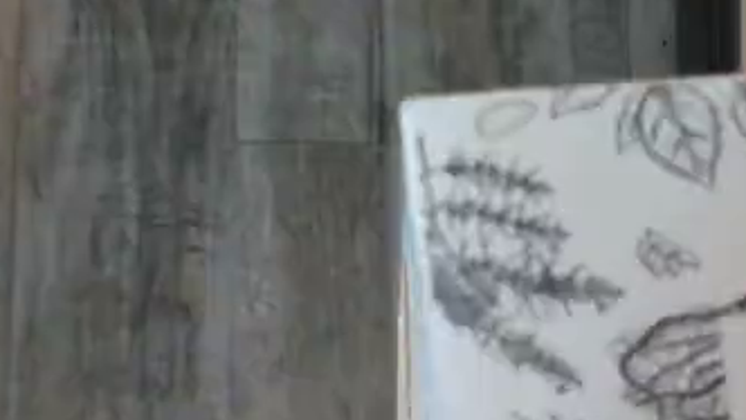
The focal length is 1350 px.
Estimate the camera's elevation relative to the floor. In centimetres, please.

45.5

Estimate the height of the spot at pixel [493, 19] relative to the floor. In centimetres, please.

0.0

